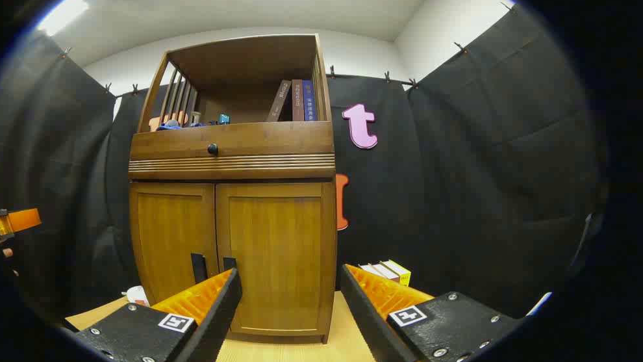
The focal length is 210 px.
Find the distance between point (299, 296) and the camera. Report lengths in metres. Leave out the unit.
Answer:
0.447
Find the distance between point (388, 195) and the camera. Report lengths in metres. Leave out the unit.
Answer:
1.148
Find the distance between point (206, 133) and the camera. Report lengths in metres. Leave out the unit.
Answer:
0.452
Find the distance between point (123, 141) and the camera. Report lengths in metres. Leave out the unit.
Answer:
0.791
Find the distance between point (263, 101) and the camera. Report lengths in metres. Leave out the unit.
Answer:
0.894
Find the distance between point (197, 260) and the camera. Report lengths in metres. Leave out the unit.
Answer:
0.385
